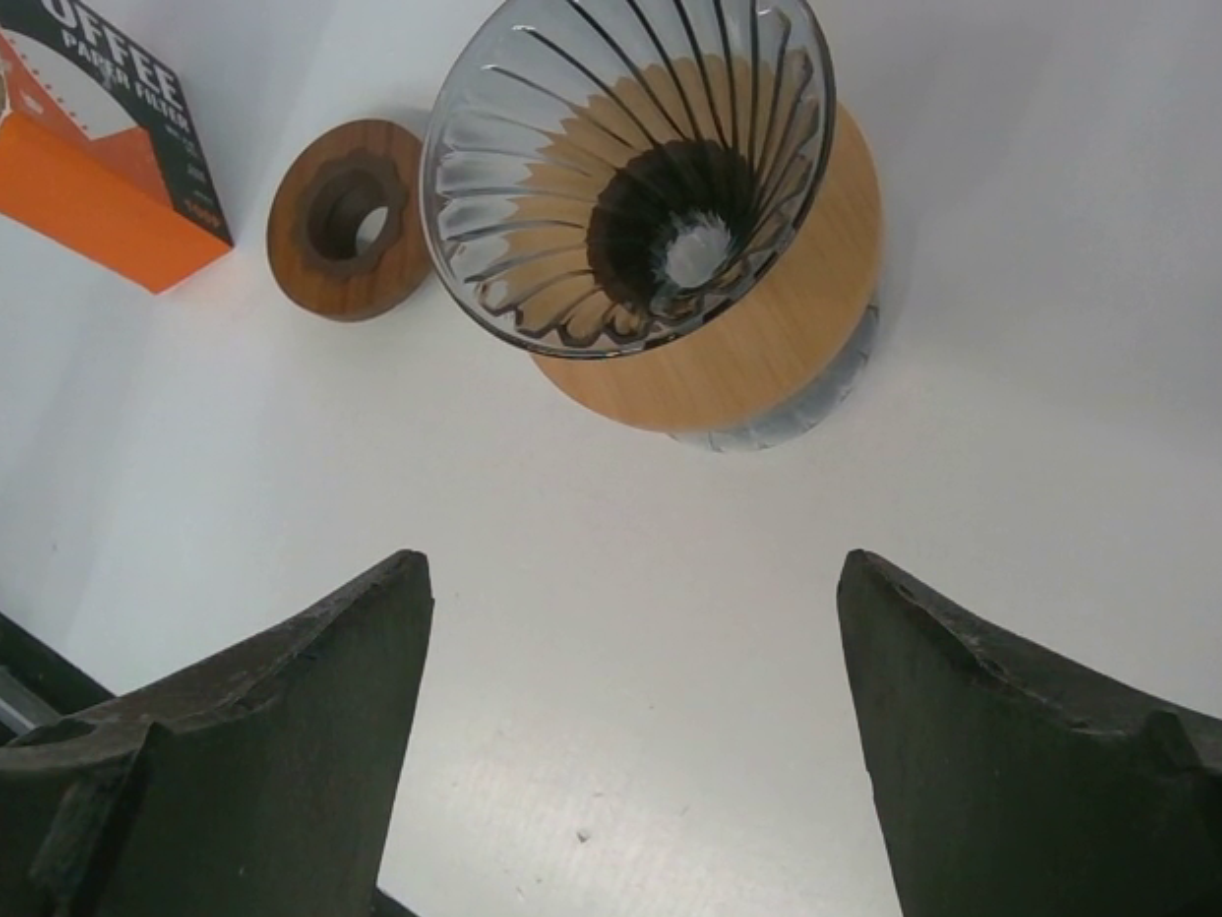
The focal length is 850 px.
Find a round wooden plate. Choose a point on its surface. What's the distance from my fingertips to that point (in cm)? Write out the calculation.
Where the fingertips would meet: at (635, 569), depth ~ 14.9 cm
Round wooden plate: at (715, 378), depth ~ 24.8 cm
Forward = object depth - fingertip depth = 24.8 - 14.9 = 9.9 cm
Right of the fingertips ~ 2.2 cm
Down from the fingertips ~ -4.4 cm
Straight-line distance = sqrt(forward**2 + right**2 + down**2) = sqrt(9.9**2 + 2.2**2 + (-4.4)**2) = 11.1 cm
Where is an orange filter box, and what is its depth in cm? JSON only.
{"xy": [83, 162], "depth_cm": 37.9}
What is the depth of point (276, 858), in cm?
8.5
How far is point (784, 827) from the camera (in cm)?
32.4
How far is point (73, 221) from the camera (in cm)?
40.3
